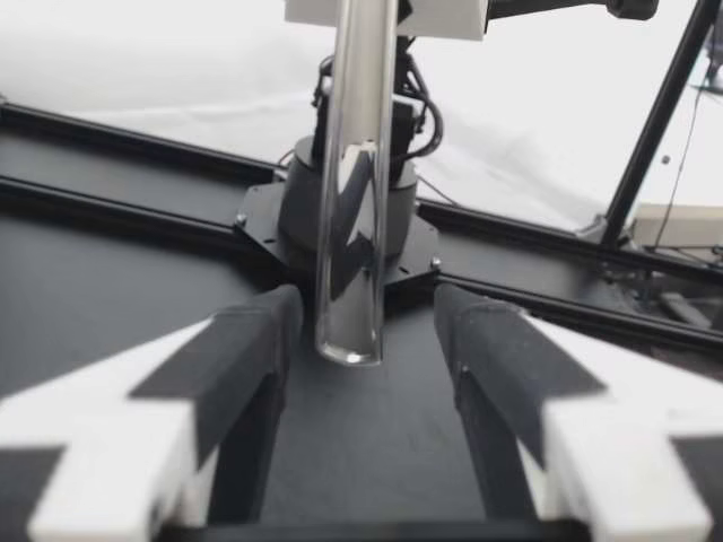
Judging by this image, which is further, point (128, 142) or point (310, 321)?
point (128, 142)

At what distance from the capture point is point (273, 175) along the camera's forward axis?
844 millimetres

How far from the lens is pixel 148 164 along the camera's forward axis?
0.81m

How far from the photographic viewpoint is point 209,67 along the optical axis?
0.96m

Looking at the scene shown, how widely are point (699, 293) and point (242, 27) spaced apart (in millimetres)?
669

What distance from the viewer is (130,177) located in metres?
0.77

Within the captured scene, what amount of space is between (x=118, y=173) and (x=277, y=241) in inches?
8.74

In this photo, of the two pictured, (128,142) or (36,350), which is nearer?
(36,350)

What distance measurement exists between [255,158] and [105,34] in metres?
0.25

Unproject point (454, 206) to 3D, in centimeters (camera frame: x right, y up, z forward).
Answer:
(8.5, 7.3, 86.6)

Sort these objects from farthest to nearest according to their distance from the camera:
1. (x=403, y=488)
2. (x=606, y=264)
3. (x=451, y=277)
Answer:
(x=606, y=264) > (x=451, y=277) > (x=403, y=488)

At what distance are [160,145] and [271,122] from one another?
0.20 m

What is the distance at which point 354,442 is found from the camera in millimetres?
503

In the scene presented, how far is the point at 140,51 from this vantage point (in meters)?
0.94

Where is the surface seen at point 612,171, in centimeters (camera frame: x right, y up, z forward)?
(31.0, 13.0, 97.7)

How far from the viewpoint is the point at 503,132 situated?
1020 millimetres

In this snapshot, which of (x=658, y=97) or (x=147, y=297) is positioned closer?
(x=147, y=297)

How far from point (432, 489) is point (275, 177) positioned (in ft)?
1.53

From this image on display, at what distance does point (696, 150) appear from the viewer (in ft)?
2.96

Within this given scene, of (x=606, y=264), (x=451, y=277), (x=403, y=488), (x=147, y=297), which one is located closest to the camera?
(x=403, y=488)

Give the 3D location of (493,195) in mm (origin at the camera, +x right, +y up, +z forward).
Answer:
(147, 96, 973)

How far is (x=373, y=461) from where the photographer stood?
1.612 ft

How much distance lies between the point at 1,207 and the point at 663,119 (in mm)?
680
